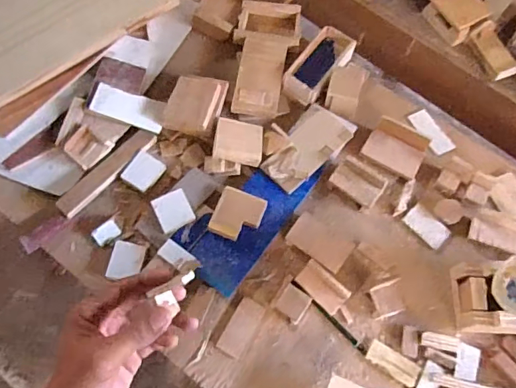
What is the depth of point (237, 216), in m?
0.662
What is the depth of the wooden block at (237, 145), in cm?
69.7
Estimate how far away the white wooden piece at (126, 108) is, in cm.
71.9
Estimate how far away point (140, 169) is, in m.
0.695
